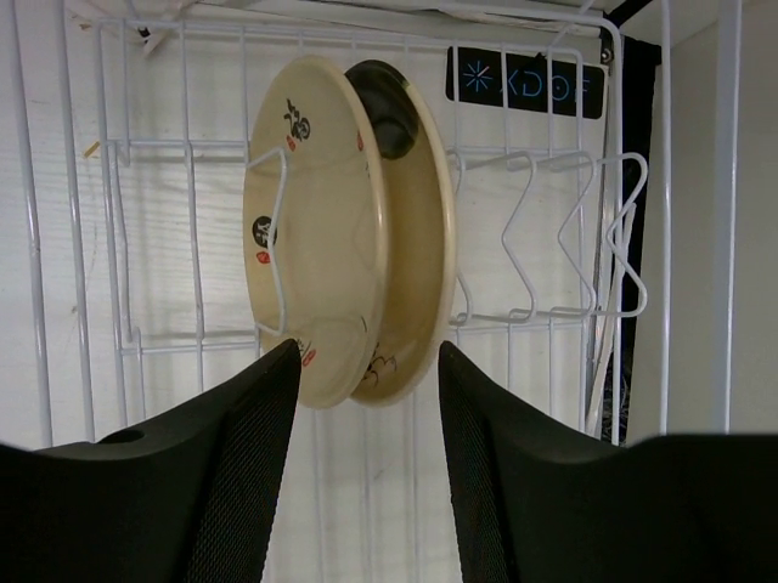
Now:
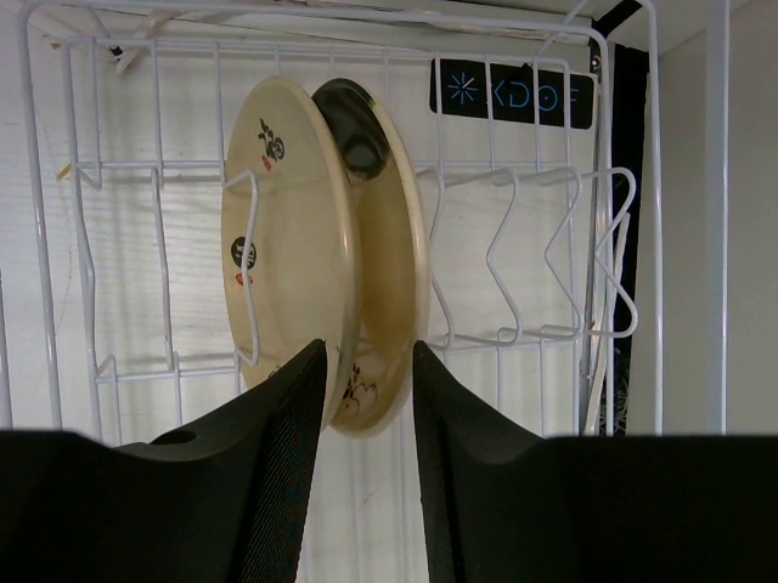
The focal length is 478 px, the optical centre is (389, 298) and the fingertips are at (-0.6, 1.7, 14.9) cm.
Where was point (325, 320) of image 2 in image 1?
[350, 296]
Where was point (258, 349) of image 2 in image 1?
[284, 321]
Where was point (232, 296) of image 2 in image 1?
[253, 275]
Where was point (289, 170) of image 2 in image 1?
[314, 150]
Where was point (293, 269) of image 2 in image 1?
[317, 243]
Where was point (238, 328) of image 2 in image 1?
[259, 305]
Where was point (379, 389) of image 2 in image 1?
[398, 362]
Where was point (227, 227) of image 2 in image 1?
[249, 207]
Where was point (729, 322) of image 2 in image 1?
[734, 318]
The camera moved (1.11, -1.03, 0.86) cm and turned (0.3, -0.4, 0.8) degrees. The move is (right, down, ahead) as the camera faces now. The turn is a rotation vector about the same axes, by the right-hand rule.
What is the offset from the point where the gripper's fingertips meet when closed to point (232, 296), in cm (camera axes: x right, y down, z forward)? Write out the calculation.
In image 1: (253, 275)
Lens distortion: small
Without the rotation = (253, 275) rotated by (-0.3, 0.4, -0.8) degrees = (256, 279)
Shift in x = 256 − 232 = 24 px
Pixels from centre = 256 − 389 = -133 px
Depth = (focal length × move right − pixels from centre × move ahead) ÷ shift = (478 × 1.11 − (-133) × 0.86) ÷ 24 = (530.58 − (-114.38)) ÷ 24 = 644.96 ÷ 24 = 26.9 cm
Right of the camera = (x − centre x) × depth ÷ focal length = (232 − 389) × 26.9 ÷ 478 = -8.8 cm
Down from the camera = (y − centre y) × depth ÷ focal length = (296 − 298) × 26.9 ÷ 478 = -0.1 cm
From the fingertips = (right, down, depth) − fingertips = (-8.8, -0.1, 26.9) − (-0.6, 1.7, 14.9) = (-8.2, -1.8, 12.0) cm
Would closing now pinch that exact spot? no
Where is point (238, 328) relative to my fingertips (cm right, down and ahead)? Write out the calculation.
In image 1: (259, 305)
Lens distortion: small
Without the rotation = (259, 305) rotated by (-0.3, 0.4, -0.8) degrees = (263, 309)
Shift in x = 263 − 238 = 25 px
Pixels from centre = 263 − 389 = -126 px
Depth = (focal length × move right − pixels from centre × move ahead) ÷ shift = (478 × 1.11 − (-126) × 0.86) ÷ 25 = (530.58 − (-108.36)) ÷ 25 = 638.94 ÷ 25 = 25.6 cm
Right of the camera = (x − centre x) × depth ÷ focal length = (238 − 389) × 25.6 ÷ 478 = -8.1 cm
Down from the camera = (y − centre y) × depth ÷ focal length = (328 − 298) × 25.6 ÷ 478 = 1.6 cm
From the fingertips = (right, down, depth) − fingertips = (-8.1, 1.6, 25.6) − (-0.6, 1.7, 14.9) = (-7.5, -0.1, 10.7) cm
Would closing now pinch that exact spot? no
